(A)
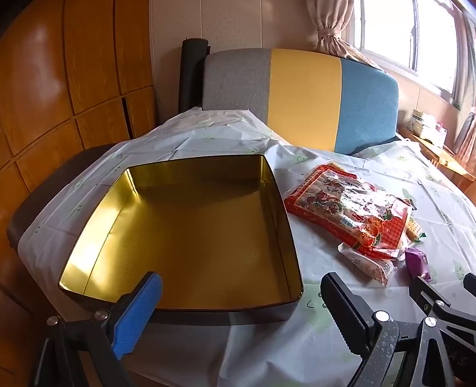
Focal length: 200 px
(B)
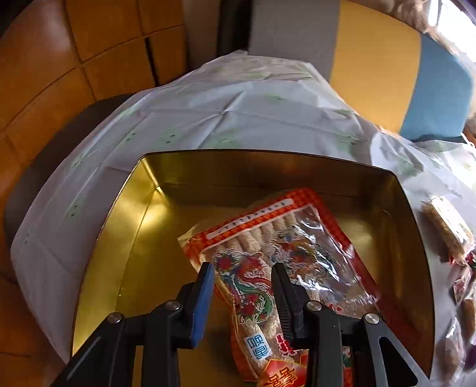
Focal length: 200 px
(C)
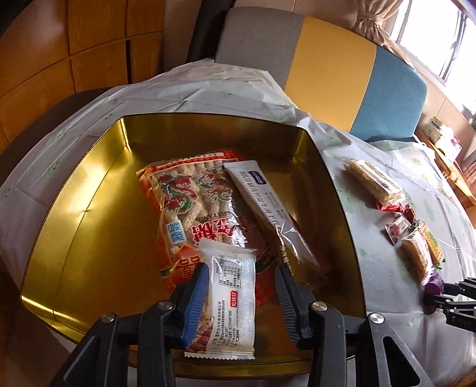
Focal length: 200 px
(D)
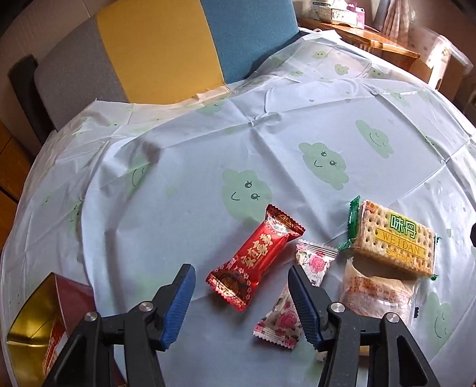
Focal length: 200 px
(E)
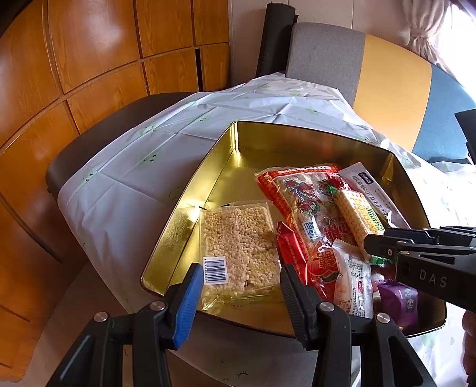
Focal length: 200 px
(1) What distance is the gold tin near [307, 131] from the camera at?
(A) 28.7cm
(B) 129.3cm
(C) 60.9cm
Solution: (A)
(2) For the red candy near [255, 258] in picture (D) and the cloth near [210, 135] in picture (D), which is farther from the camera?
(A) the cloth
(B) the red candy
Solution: (A)
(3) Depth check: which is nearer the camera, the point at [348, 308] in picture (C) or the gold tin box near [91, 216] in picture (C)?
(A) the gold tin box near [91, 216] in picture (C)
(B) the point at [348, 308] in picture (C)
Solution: (B)
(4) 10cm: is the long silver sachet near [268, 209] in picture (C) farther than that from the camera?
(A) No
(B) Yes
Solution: (B)
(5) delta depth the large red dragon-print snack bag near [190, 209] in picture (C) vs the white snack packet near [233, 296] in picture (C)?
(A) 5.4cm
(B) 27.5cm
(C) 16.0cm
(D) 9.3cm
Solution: (A)
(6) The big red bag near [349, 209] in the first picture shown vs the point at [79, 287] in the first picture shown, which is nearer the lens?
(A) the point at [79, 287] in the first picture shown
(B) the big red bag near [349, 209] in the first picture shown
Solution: (A)
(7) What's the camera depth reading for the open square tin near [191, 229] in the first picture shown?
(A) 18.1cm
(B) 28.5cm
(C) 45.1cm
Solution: (B)
